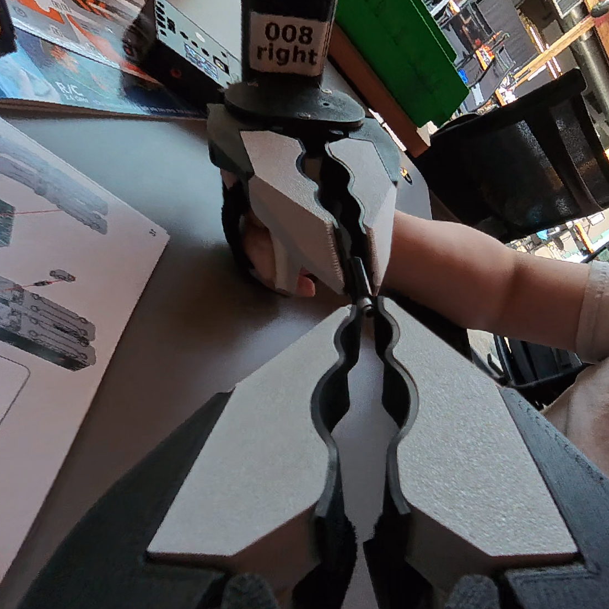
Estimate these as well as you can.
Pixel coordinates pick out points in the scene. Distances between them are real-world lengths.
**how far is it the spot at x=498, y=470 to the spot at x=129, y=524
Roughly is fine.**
around 6 cm

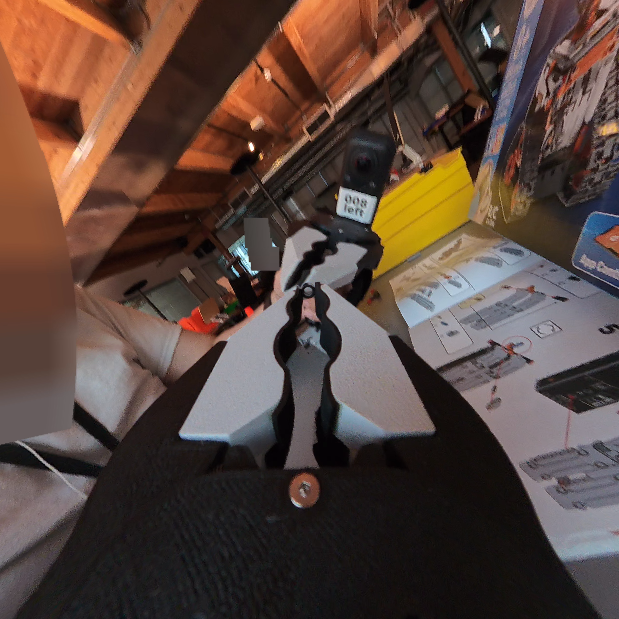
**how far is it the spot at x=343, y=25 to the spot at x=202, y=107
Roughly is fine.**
around 408 cm

